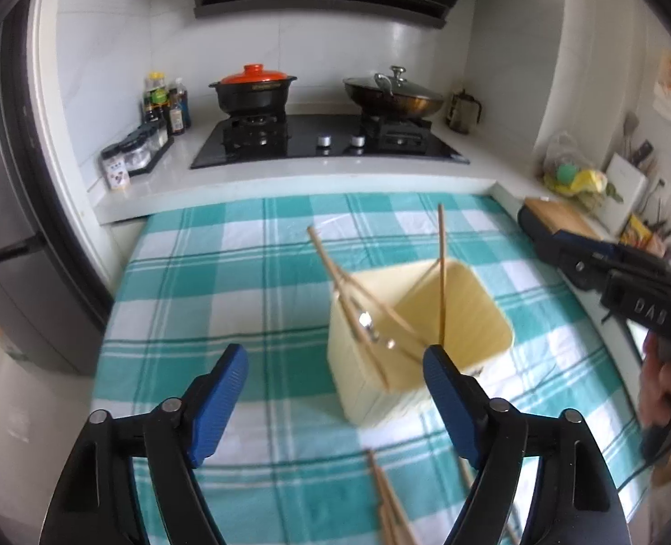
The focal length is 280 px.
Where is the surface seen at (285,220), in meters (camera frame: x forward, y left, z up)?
(0.531, 0.097, 0.102)

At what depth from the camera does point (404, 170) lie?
61.5 cm

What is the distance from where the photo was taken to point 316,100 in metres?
0.94

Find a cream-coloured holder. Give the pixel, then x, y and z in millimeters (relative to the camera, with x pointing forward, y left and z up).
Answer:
(468,318), at (290, -151, -52)

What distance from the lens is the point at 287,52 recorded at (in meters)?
0.77

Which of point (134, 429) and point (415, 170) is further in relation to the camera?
point (415, 170)

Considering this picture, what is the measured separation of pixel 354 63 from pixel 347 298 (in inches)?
39.86

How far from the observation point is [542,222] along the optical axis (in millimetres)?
512

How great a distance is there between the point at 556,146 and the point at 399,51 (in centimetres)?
68.6

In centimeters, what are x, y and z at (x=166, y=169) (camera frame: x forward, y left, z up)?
(58.0, 42.8, 26.3)

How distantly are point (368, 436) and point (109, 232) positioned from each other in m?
0.71

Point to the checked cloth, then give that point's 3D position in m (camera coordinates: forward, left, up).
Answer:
[228,292], at (0.402, 0.163, -0.030)

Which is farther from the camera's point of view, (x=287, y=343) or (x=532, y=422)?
(x=287, y=343)

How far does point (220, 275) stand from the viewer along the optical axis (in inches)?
16.72

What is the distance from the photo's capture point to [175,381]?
294mm

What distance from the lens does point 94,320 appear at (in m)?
0.62

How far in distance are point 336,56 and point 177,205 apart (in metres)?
0.80

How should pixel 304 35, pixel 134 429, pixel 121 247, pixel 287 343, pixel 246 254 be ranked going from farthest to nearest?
pixel 304 35 > pixel 121 247 > pixel 246 254 > pixel 287 343 > pixel 134 429

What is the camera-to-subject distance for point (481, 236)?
55.0 centimetres

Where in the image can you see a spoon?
[366,322]
